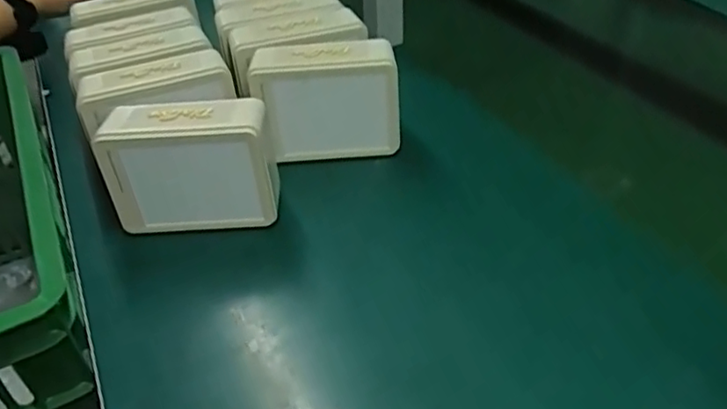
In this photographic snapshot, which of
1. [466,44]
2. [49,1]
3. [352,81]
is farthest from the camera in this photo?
[466,44]

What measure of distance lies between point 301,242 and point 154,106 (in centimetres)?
17.3

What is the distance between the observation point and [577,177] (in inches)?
27.08

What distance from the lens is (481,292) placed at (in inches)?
25.23

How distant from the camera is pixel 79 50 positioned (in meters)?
0.583

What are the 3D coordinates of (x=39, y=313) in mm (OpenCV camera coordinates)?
(-209, 70, 403)

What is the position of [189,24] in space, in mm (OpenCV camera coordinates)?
(-183, -189, 657)

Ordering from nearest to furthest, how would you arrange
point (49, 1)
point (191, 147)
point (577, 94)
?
point (191, 147)
point (49, 1)
point (577, 94)

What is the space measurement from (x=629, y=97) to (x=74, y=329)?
0.851 meters

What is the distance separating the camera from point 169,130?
0.505 meters

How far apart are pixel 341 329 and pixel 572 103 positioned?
1.892ft

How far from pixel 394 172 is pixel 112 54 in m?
0.287

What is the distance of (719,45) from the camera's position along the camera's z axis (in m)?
0.900

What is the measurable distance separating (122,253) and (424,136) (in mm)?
312

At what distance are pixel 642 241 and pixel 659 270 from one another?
0.139 feet

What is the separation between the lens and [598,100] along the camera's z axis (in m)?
0.976

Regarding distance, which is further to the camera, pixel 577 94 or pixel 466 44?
pixel 577 94

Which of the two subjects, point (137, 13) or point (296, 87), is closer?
point (296, 87)

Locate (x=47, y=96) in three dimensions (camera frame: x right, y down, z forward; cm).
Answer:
(-40.0, -13.7, 78.9)

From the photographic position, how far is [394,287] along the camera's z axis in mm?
603

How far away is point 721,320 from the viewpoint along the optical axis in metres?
0.731

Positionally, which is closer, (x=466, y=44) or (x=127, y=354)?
(x=127, y=354)

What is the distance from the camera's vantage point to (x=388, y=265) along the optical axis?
0.597 meters
